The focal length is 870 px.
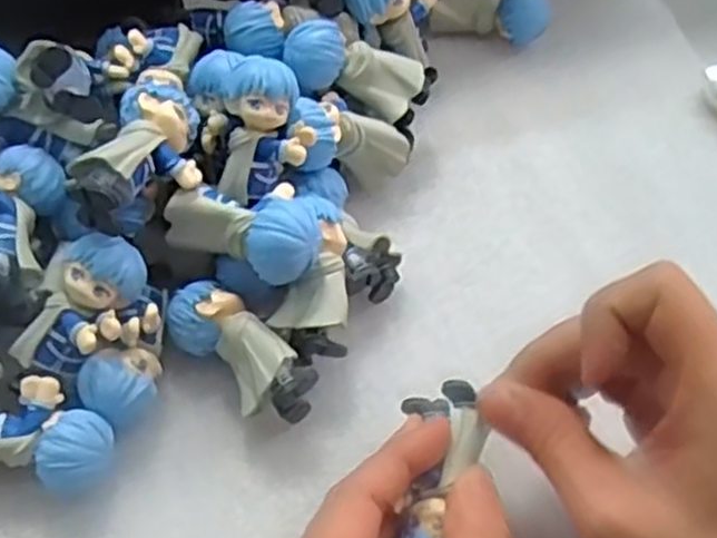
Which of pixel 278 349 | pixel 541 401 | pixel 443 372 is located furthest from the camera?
pixel 443 372

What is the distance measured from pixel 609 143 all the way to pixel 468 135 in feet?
0.219

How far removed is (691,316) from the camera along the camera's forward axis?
23.9 centimetres

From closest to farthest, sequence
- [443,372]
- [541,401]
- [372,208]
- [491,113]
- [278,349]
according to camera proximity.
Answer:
[541,401] → [278,349] → [443,372] → [372,208] → [491,113]

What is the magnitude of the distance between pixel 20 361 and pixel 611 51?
12.53 inches

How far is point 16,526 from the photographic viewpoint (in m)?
0.289

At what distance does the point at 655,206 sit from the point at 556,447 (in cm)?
16.8

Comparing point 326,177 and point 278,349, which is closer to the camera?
point 278,349

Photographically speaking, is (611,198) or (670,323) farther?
(611,198)

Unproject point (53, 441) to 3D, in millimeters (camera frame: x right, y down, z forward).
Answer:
(-99, 56, 279)

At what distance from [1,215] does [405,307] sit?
15.6 centimetres

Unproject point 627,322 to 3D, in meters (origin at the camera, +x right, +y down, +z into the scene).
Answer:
(0.075, 0.015, 0.245)

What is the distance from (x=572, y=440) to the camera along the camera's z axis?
10.28 inches

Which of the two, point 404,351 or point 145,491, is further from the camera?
point 404,351

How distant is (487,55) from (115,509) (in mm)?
276

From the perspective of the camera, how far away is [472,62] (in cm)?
42.8

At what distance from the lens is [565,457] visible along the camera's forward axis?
25.7cm

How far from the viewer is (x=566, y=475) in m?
0.254

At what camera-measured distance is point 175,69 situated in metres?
0.347

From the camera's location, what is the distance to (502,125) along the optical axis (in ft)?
1.346

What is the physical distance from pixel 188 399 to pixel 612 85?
258 mm

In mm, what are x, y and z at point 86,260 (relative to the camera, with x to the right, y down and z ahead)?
(-92, -3, 292)

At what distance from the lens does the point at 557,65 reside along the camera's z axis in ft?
1.429
